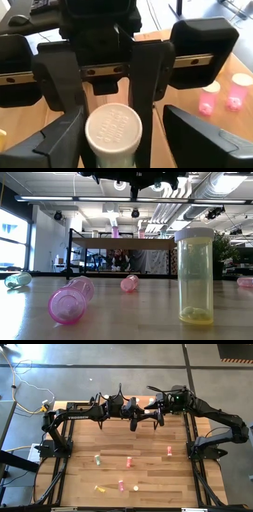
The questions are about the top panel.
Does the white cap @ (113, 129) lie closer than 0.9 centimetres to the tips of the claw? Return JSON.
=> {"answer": false}
